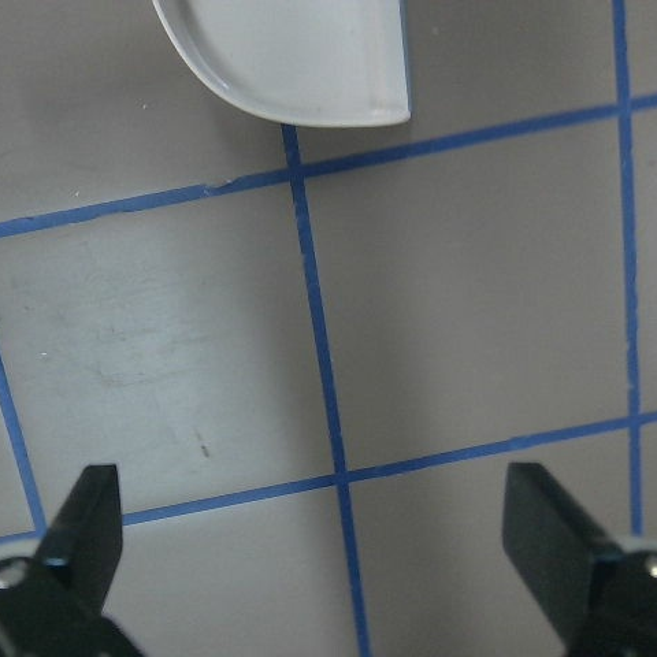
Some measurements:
1. If the gripper moves 20 cm in the direction it points, is it still short of the white dustpan, or not?
[A] No
[B] Yes
B
2. Operator here: in the gripper camera, should I jog up or down to aim at the white dustpan?
[A] up
[B] down
A
